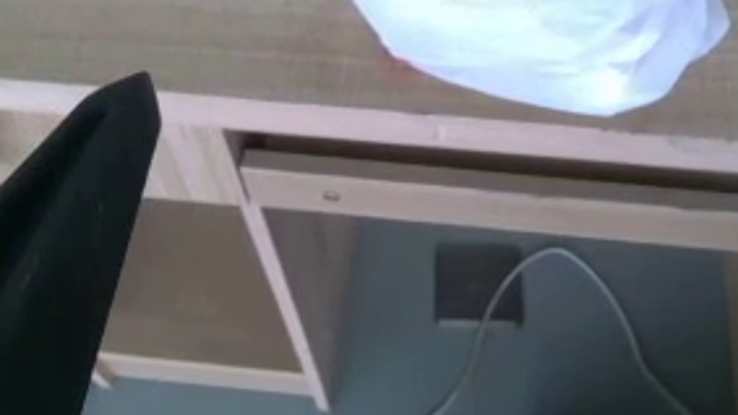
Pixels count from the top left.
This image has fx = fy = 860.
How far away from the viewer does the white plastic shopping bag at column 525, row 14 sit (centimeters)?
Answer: It's about 35.1 centimeters away.
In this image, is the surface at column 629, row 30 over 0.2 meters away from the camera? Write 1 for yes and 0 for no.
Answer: 1
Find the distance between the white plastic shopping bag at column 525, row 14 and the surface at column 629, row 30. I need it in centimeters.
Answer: Around 5.0 centimeters, point to point.
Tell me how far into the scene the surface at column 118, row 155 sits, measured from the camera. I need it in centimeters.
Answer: 11.7 centimeters from the camera.
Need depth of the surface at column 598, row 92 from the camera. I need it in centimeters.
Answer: About 37.9 centimeters from the camera.
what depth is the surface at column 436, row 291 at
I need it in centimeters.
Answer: Approximately 109.9 centimeters.
